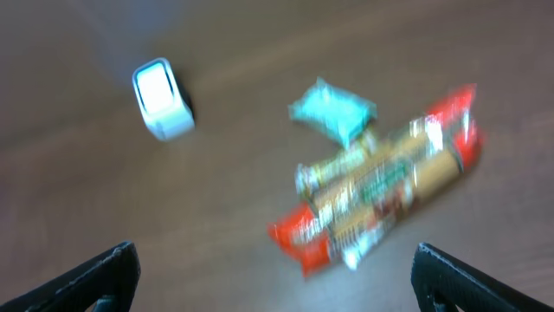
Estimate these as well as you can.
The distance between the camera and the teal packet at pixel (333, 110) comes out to forty-eight centimetres.
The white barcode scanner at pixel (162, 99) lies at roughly fifty-seven centimetres from the camera.
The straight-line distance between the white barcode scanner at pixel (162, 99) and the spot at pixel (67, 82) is twenty-nine centimetres.
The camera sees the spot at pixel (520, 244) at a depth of thirty-four centimetres.
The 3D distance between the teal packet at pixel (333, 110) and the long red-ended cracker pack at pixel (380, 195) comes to nineteen centimetres.
